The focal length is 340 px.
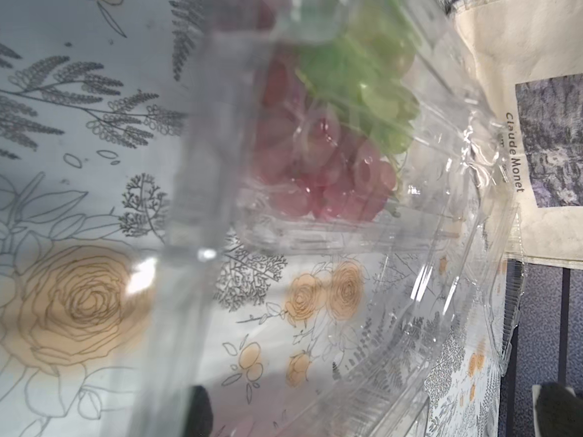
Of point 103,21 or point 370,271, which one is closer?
point 103,21

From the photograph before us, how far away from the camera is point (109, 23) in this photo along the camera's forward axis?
137 mm

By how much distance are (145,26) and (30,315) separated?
103 mm

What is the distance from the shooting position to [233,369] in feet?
0.59

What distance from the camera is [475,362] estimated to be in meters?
0.45

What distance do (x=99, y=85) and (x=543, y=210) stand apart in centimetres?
47.4

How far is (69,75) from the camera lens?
0.431 feet

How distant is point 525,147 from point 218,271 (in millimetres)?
376

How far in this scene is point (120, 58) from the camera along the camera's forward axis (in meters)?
0.14

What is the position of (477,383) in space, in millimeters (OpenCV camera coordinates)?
(275, 229, 455)

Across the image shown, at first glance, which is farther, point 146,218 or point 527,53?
point 527,53

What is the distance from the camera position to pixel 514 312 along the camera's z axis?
582 mm

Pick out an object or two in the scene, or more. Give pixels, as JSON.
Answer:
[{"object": "clear lid", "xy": [378, 350]}]

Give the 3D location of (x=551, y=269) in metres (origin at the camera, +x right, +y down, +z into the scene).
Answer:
(0.496, 0.093, 0.555)

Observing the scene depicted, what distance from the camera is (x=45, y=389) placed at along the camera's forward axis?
5.25 inches

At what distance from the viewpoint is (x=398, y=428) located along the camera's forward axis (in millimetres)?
297

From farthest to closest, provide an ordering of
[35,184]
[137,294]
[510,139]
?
[510,139]
[137,294]
[35,184]

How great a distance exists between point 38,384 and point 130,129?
85 mm
